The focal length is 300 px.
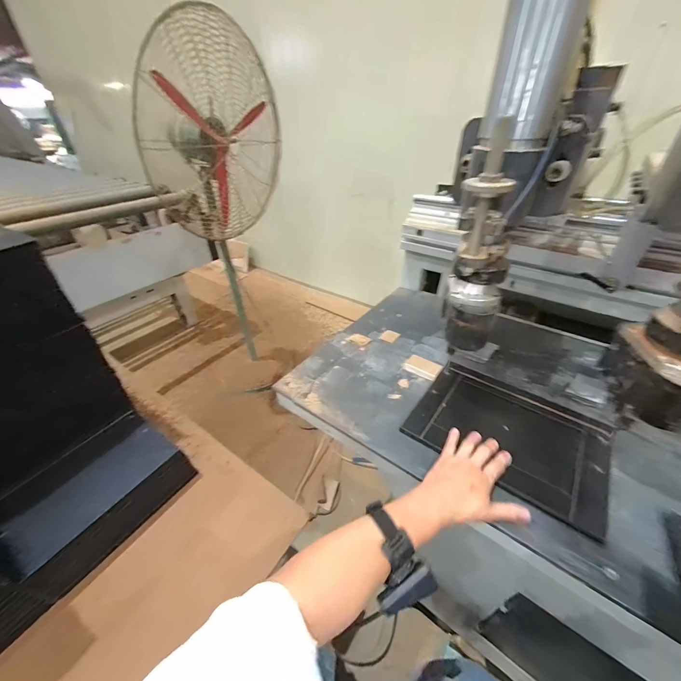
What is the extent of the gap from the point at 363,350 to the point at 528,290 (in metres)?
0.429

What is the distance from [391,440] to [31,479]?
69.7 cm

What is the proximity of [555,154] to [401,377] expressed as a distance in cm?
42.7

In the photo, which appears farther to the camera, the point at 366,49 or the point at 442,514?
the point at 366,49

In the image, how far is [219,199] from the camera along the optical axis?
1176 millimetres

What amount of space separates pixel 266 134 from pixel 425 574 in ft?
4.673

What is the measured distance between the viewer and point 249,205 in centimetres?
127.9

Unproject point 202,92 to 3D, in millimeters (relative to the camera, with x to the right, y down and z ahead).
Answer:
(-417, -752, 917)

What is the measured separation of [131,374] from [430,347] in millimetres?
1701

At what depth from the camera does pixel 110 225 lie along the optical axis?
64.26 inches

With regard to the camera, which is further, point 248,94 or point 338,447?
point 338,447

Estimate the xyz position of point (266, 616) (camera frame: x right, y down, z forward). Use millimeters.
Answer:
(-64, 238, 261)

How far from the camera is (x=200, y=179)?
107.3 centimetres

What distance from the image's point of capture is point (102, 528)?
56.8 centimetres

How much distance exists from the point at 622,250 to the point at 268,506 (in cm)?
87.9

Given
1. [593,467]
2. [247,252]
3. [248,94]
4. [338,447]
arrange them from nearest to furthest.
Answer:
[593,467] < [248,94] < [338,447] < [247,252]

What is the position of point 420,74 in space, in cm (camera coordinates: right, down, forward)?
(53.5, -178.3, 202.8)

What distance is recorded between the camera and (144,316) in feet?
6.668

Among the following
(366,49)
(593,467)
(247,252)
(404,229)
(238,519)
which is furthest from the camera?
(247,252)

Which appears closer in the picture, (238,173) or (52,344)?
(52,344)

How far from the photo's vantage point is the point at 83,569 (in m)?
0.557

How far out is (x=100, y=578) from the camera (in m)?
0.562

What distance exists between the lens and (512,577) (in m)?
0.533
